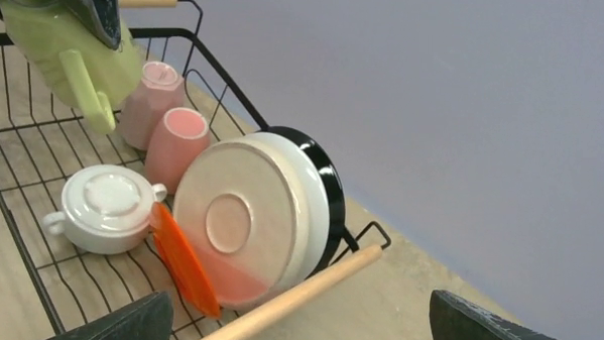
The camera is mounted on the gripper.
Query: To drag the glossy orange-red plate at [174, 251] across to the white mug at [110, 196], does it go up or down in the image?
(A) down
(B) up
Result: B
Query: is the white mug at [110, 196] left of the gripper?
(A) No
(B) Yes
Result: B
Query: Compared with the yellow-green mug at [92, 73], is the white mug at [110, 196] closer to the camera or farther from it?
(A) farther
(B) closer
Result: A
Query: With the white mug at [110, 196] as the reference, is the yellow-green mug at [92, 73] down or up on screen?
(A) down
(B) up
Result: B
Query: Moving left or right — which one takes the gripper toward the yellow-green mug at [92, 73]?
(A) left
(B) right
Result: A
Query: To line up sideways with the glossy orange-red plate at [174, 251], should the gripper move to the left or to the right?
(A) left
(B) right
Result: A
